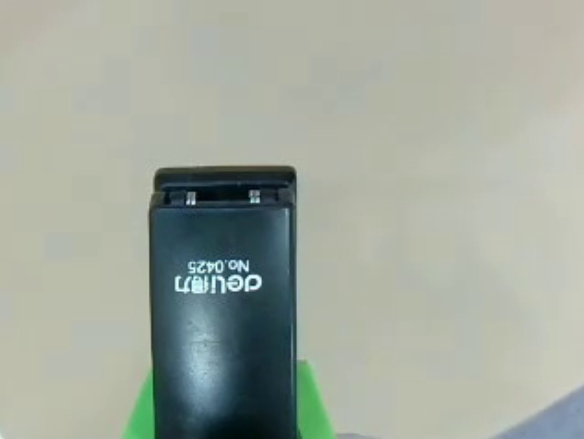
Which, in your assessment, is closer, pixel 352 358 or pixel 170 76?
pixel 170 76

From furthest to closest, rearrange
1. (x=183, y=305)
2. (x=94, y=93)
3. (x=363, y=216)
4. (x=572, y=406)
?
(x=572, y=406) → (x=363, y=216) → (x=94, y=93) → (x=183, y=305)

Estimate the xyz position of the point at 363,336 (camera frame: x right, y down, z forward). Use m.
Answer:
(0.050, 0.080, 0.455)

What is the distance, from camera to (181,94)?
0.411 m

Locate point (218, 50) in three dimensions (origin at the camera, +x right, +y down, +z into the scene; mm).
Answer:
(-45, -105, 407)

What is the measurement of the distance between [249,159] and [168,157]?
5.2 cm

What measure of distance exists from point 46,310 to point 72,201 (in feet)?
0.263

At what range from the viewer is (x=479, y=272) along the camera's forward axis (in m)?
0.450

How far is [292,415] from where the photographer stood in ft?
0.379

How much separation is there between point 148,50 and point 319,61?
0.108 m

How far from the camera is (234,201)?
0.116 metres

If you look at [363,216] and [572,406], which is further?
[572,406]

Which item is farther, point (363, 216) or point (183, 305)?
point (363, 216)

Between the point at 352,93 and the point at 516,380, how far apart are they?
243 millimetres

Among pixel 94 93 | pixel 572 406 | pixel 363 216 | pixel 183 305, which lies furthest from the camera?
pixel 572 406

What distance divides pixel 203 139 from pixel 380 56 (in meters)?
0.124

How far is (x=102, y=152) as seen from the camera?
416mm

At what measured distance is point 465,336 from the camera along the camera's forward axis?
1.508 ft

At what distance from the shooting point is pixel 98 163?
0.417 m

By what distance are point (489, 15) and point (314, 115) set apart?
13.4 centimetres

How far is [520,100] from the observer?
426mm

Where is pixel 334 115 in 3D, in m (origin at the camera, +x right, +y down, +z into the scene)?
(0.027, -0.066, 0.421)

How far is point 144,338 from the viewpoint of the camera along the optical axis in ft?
1.459
